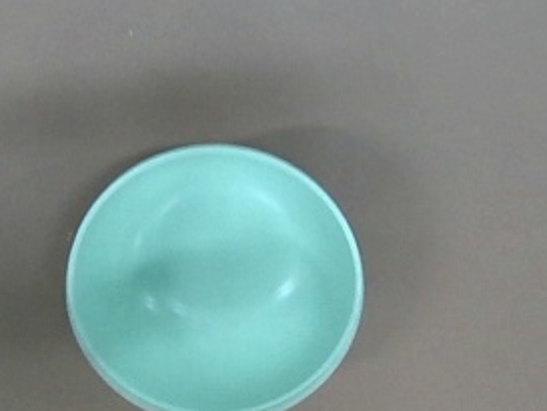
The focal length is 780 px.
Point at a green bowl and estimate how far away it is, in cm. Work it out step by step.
Pixel: (217, 283)
Edges: (67, 284), (361, 284)
Apparent span = 361 - 67 = 294 px
True span: about 13.9 cm
Distance from the camera = focal length * true span / apparent span = 780 * 13.9 / 294 = 36.9 cm
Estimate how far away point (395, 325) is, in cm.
41.2
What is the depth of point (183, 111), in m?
0.381
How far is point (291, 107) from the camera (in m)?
0.384
